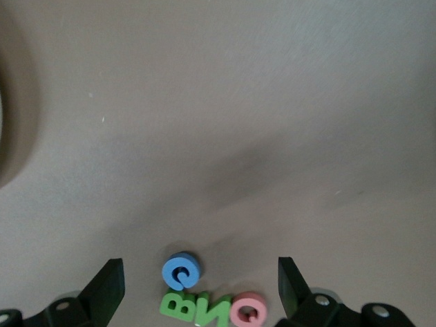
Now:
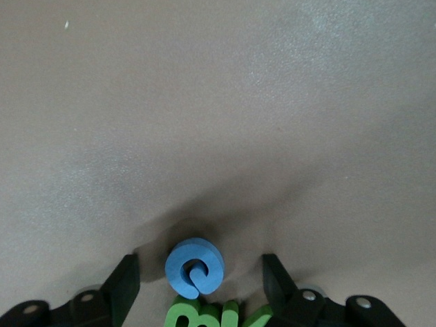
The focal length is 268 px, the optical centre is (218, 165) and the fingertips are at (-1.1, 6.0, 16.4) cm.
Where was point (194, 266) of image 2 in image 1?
[180, 271]
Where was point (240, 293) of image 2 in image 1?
[209, 287]
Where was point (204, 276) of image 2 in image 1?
[187, 277]
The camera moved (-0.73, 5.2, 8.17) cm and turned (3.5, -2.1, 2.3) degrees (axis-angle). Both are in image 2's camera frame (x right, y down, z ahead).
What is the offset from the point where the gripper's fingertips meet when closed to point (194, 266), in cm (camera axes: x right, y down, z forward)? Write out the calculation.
Same point in image 1: (180, 271)
Lens distortion: small
Corrected for the turn = (180, 271) rotated by (-3.5, 2.1, -2.3) degrees = (194, 291)
Disparity in y = 291 - 266 = 25 px
Pixels from centre = 291 - 165 = 126 px
Depth = (focal length * move down - pixels from centre * move ahead) / disparity = (268 * 5.2 - 126 * 8.17) / 25 = (1393.6 - 1029.42) / 25 = 364.18 / 25 = 14.6 cm
Right of the camera = (x - centre x) * depth / focal length = (194 - 218) * 14.6 / 268 = -1.3 cm
Down from the camera = (y - centre y) * depth / focal length = (266 - 165) * 14.6 / 268 = 5.5 cm
From the fingertips = (right, down, depth) - fingertips = (-1.3, 5.5, 14.6) - (-1.1, 6.0, 16.4) = (-0.2, -0.5, -1.8) cm
Between the fingers? yes
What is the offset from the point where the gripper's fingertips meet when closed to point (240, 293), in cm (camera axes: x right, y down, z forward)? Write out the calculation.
Same point in image 1: (209, 287)
Lens distortion: small
Corrected for the turn = (209, 287) rotated by (-3.5, 2.1, -2.3) degrees = (224, 307)
Disparity in x = 224 - 240 = -16 px
Pixels from centre = 224 - 218 = 6 px
Depth = (focal length * move right - pixels from centre * move ahead) / disparity = (268 * (-0.73) - 6 * 8.17) / (-16) = (-195.64 - 49.02) / (-16) = -244.66 / (-16) = 15.3 cm
Right of the camera = (x - centre x) * depth / focal length = (240 - 218) * 15.3 / 268 = 1.3 cm
Down from the camera = (y - centre y) * depth / focal length = (293 - 165) * 15.3 / 268 = 7.3 cm
From the fingertips = (right, down, depth) - fingertips = (1.3, 7.3, 15.3) - (-1.1, 6.0, 16.4) = (2.4, 1.3, -1.1) cm
Between the fingers? maybe
